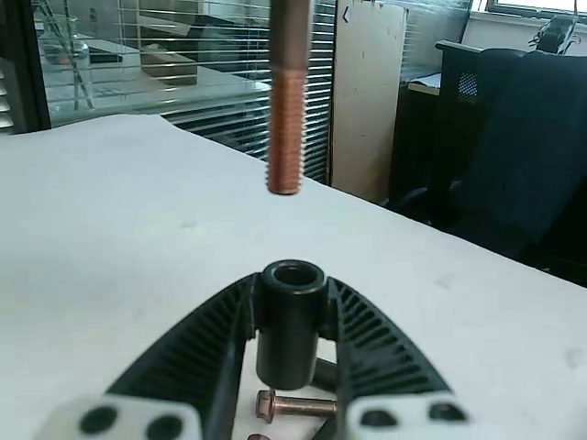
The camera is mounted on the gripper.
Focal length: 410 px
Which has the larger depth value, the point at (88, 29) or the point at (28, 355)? The point at (88, 29) lies farther out.
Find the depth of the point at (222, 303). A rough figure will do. About 0.12 m from the camera.
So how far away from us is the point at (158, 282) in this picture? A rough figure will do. I'd say 0.36 m.
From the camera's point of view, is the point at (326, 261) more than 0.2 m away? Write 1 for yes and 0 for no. 1
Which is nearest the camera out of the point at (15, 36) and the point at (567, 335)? The point at (567, 335).
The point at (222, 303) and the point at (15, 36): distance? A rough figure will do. Approximately 0.78 m.
